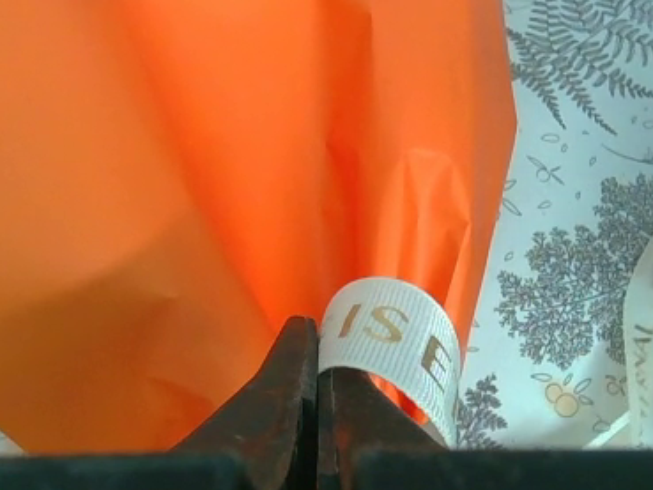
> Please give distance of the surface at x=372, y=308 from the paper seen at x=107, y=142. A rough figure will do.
9cm
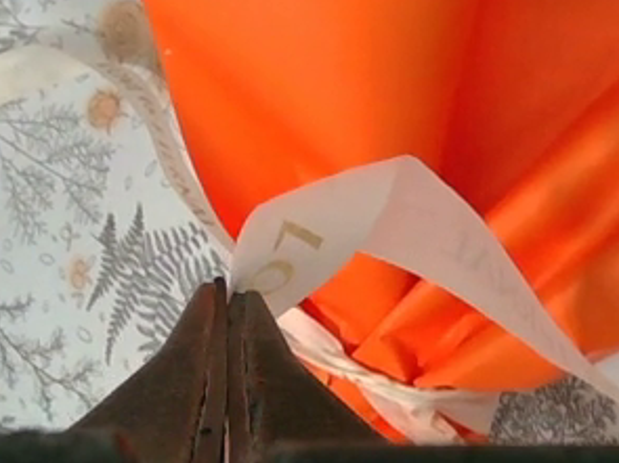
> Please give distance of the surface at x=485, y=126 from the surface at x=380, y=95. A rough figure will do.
5cm
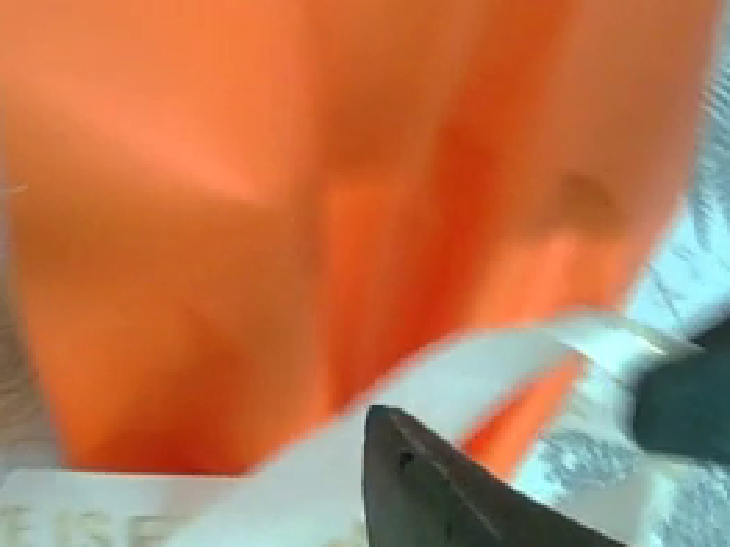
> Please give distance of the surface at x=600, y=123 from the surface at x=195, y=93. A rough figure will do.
13cm
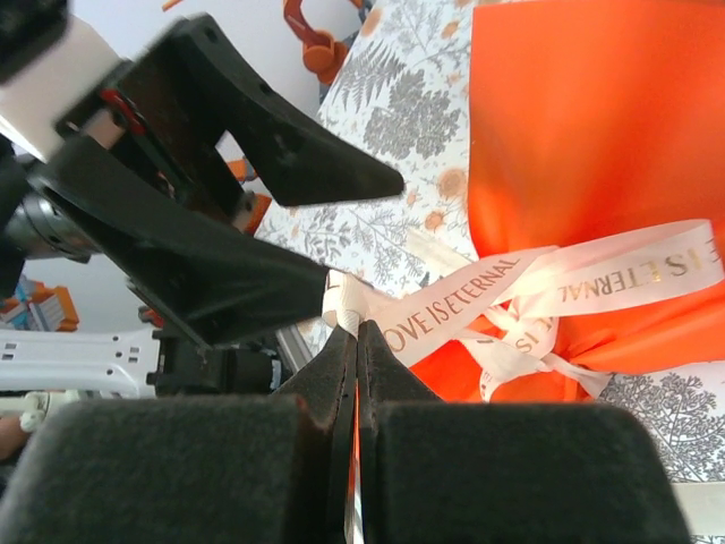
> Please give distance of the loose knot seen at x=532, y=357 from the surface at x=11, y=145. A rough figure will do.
28cm
